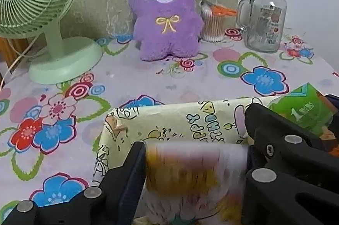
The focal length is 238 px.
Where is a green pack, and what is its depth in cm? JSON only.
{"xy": [307, 114], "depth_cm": 12.0}
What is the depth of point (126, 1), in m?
0.513
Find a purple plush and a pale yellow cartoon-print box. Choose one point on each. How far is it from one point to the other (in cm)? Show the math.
Purple plush: at (165, 10), depth ≈ 42.3 cm
Pale yellow cartoon-print box: at (176, 122), depth ≈ 20.8 cm
Difference across the image ≈ 17.8 cm
Depth difference = 42.3 − 20.8 = 21.5 cm
Straight-line distance = √(difference across the image² + depth difference²) = √(17.8² + 21.5²) = 27.9 cm
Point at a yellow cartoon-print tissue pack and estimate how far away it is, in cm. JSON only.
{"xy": [194, 206], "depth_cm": 9.7}
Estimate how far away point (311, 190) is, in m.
0.053
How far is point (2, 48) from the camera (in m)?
0.458
